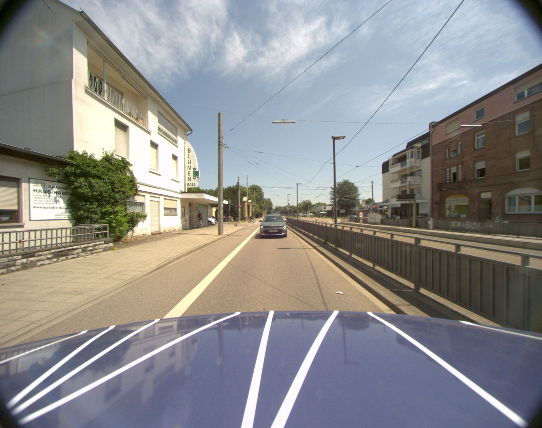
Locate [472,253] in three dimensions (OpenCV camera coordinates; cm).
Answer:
(910, 170, 862)

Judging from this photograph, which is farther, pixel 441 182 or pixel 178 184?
pixel 441 182

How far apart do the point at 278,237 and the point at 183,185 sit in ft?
35.1

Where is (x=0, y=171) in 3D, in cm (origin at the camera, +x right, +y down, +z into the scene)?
(-844, -137, 592)

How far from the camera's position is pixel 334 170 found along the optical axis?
795 centimetres

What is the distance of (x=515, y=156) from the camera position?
1841 centimetres

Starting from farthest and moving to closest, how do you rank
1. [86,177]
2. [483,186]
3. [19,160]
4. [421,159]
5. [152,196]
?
1. [421,159]
2. [483,186]
3. [152,196]
4. [86,177]
5. [19,160]

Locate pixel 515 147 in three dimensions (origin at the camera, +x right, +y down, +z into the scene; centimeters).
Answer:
(2332, -656, 1820)

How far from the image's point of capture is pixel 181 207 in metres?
17.5

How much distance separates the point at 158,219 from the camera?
1422cm

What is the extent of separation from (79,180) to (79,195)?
2.29 ft

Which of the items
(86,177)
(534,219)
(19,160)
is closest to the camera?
(19,160)

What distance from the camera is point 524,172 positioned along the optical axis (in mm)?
17636

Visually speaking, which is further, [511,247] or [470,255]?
[511,247]

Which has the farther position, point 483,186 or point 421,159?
point 421,159

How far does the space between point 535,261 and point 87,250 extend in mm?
16394

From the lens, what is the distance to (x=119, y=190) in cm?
984

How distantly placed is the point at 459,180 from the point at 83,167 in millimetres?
35489

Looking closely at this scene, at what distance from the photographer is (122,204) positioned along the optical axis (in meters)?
10.2

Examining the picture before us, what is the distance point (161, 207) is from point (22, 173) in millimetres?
8101

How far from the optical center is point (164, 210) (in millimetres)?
14902

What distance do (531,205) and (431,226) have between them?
10783mm

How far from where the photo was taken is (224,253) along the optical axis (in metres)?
8.51
